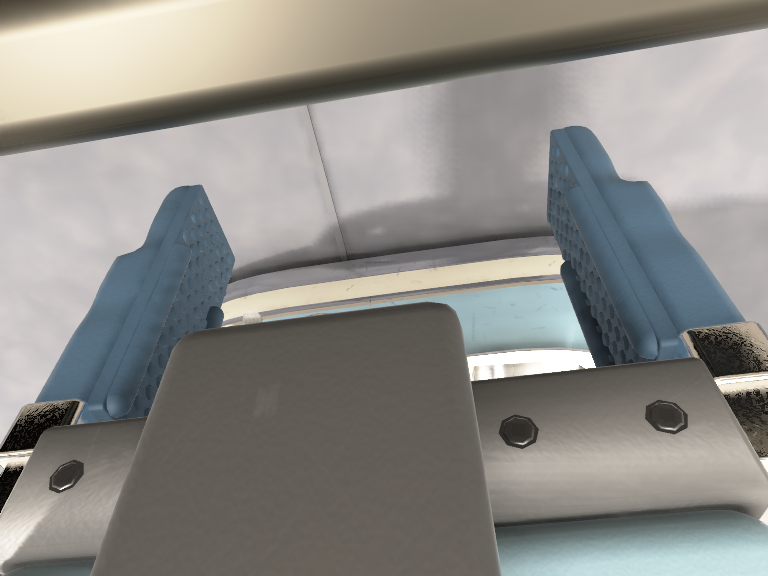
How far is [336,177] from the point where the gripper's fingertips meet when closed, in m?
0.311

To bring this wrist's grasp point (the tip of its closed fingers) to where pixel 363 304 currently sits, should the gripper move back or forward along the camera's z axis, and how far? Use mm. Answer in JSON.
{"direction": "forward", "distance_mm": 291}

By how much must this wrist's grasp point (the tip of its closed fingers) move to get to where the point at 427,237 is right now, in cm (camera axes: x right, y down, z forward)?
(4.2, -2.1, 34.5)

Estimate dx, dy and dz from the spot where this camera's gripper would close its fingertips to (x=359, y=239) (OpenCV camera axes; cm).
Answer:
(-2.1, -1.9, 34.6)

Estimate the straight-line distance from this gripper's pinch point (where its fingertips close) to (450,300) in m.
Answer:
0.287

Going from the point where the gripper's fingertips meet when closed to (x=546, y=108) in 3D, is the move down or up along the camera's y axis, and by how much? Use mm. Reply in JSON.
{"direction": "up", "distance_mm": 113}

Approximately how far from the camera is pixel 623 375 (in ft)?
0.235

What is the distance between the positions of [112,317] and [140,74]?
6.7 centimetres

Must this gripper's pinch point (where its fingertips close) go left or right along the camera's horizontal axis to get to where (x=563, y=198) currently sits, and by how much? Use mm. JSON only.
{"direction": "right", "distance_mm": 46}

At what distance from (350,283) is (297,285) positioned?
4.8 centimetres

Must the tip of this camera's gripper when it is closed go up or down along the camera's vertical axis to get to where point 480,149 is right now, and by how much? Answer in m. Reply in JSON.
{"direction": "up", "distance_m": 0.087}

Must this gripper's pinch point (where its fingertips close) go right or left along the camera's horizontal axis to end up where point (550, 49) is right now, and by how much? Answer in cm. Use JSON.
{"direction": "right", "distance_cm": 2.0}

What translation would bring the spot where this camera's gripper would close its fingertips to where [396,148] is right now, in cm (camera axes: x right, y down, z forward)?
(1.2, -8.8, 28.4)

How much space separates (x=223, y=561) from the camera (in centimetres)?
4.0

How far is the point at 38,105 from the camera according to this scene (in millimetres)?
62

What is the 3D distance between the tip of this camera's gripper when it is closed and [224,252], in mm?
48

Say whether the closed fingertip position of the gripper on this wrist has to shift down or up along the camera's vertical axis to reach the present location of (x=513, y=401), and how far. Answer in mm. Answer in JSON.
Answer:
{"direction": "down", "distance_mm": 40}

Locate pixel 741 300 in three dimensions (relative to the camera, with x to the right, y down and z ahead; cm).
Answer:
(37.0, 1.3, 56.3)

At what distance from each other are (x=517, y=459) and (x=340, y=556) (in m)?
0.033

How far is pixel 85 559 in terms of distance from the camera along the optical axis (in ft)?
0.221
